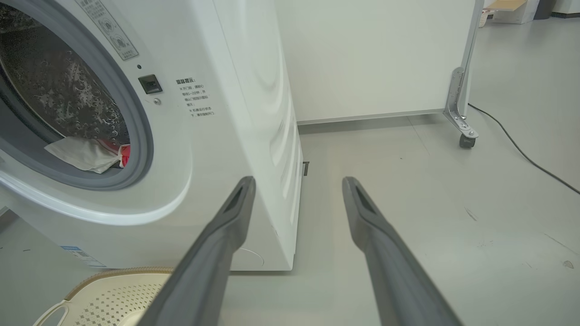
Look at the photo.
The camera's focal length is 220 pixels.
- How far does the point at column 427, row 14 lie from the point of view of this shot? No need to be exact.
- around 62 cm
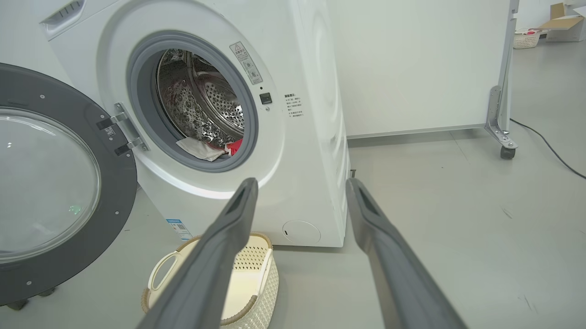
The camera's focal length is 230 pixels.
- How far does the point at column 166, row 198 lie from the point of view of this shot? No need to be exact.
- around 66 cm
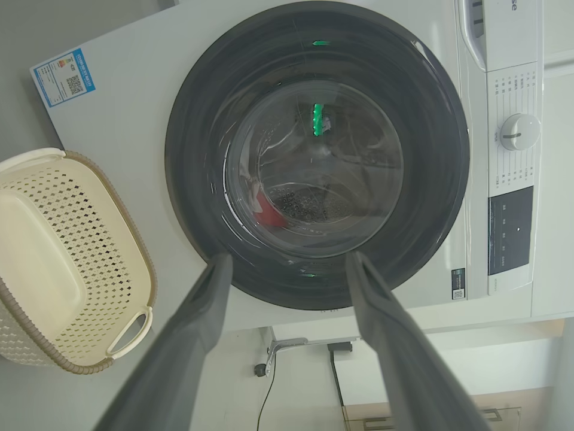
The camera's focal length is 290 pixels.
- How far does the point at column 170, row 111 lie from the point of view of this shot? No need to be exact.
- around 42 cm
